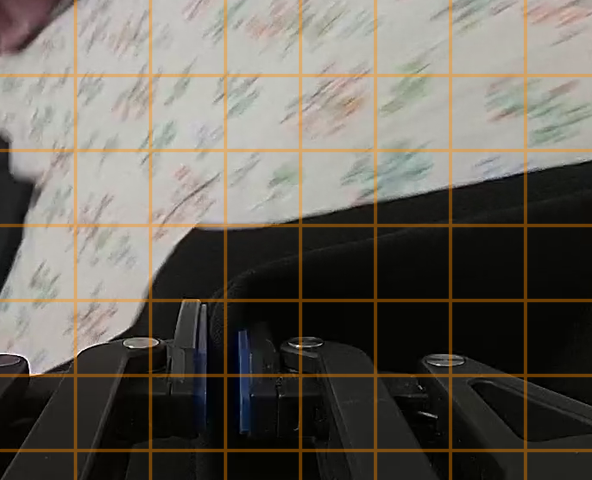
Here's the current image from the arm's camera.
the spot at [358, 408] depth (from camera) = 8.0 cm
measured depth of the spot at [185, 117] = 43.7 cm
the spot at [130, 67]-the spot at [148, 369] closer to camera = the spot at [148, 369]
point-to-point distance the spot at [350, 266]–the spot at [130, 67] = 43.6 cm
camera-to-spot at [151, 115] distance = 47.1 cm
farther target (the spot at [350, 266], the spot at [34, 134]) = the spot at [34, 134]
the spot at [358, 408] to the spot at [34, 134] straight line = 58.9 cm
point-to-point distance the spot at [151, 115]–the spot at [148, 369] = 40.1 cm
